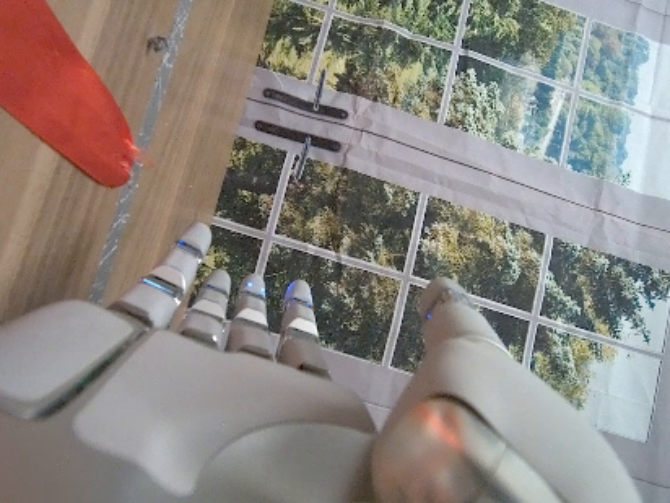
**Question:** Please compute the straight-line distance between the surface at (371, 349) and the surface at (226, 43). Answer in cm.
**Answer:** 37.8 cm.

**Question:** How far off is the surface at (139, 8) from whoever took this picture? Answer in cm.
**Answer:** 19.1 cm.

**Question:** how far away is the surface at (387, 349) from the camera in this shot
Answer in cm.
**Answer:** 49.9 cm.

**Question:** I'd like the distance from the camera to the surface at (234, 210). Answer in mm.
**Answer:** 495 mm.

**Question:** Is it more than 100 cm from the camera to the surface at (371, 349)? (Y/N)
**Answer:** N.

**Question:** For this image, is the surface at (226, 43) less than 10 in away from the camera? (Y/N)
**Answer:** N.

